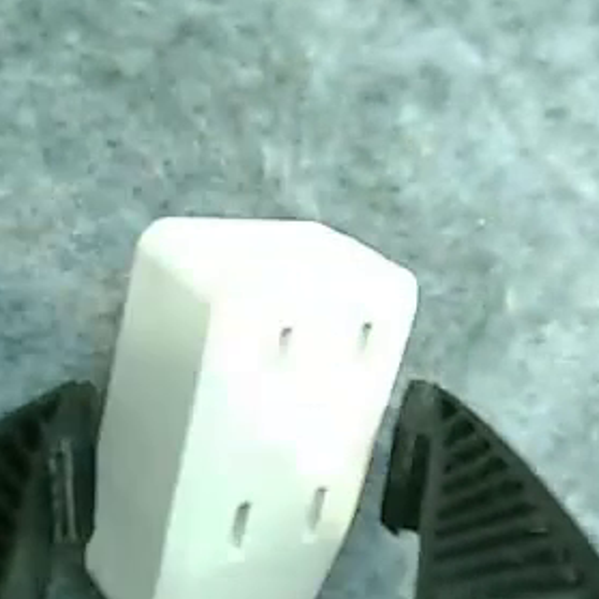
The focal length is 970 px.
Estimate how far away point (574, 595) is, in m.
0.086
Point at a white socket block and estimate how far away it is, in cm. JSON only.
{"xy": [267, 329], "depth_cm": 10.0}
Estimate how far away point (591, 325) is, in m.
0.134
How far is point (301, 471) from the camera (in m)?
0.111
